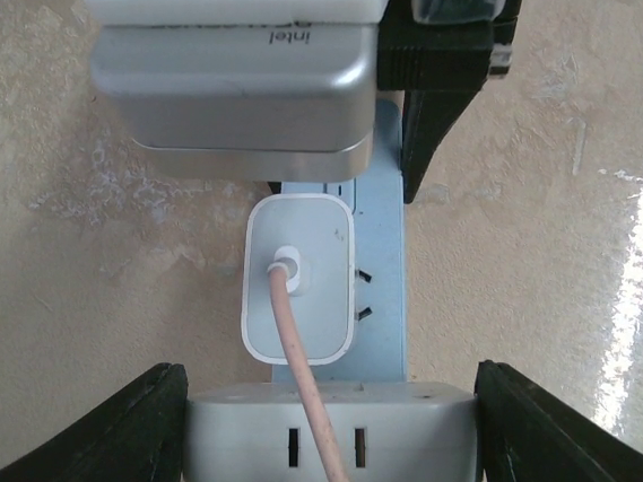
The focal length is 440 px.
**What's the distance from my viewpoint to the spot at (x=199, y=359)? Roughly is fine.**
about 18 cm

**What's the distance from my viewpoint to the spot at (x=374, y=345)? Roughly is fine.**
about 14 cm

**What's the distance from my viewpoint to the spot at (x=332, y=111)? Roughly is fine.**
about 6 cm

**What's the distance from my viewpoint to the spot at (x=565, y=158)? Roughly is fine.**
about 18 cm

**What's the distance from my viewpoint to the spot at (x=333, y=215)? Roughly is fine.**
about 11 cm

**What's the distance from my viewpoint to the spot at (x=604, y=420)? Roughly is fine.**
about 16 cm

